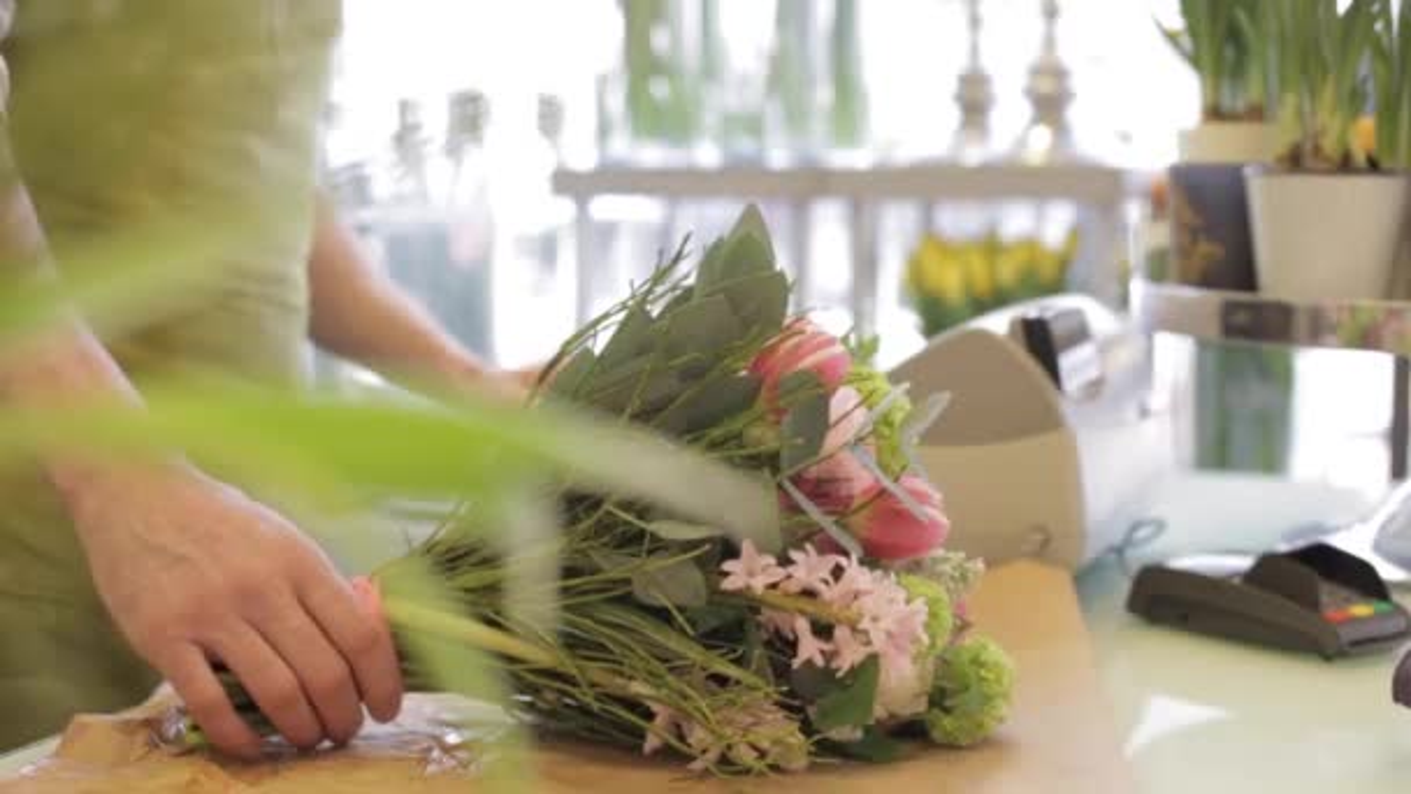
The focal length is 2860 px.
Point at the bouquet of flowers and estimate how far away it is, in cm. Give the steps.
Position in the image: (725, 593)
Edges: (230, 683), (975, 565)
Size in pixels = √((975 − 230)² + (683 − 565)²) = 754 px
Physical size ≈ 36.0 cm
Depth = focal length × physical size ÷ size in pixels = 2860 × 36.0 ÷ 754 = 136.6 cm
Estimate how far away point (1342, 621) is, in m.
1.722
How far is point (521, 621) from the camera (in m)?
1.361
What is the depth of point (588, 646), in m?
1.369
